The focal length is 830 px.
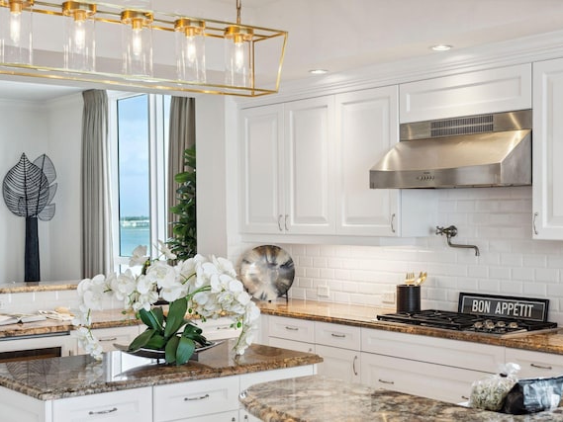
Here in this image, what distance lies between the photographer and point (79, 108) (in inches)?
370

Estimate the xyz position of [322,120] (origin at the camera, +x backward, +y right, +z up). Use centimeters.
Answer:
(-568, 28, 62)

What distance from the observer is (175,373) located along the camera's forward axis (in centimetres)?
335

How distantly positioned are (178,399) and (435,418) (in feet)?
4.87

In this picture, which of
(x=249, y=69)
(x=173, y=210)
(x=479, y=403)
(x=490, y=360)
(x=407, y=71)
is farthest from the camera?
(x=173, y=210)

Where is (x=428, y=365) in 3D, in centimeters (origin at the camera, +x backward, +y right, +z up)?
(-464, 82, -86)

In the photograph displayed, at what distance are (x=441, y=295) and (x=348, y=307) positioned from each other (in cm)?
71

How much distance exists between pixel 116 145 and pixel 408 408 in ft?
23.3

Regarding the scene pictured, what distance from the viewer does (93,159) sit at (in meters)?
9.04

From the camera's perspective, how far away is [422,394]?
4717mm

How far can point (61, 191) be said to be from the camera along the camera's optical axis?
9.83m

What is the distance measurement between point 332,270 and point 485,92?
1.98m

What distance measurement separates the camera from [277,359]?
3.67 m

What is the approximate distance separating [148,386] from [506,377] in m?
1.51

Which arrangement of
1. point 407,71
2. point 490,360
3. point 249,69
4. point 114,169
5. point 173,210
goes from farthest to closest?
1. point 114,169
2. point 173,210
3. point 407,71
4. point 490,360
5. point 249,69

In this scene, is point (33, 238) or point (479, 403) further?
point (33, 238)

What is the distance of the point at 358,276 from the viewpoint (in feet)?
19.4

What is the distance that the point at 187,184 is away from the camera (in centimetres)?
707

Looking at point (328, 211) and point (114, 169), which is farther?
point (114, 169)

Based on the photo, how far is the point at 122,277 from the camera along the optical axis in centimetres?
337

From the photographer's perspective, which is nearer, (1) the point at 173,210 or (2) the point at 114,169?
(1) the point at 173,210

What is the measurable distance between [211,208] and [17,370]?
124 inches

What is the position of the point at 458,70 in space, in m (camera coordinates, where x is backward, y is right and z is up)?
(-4.80, 1.02, 0.81)
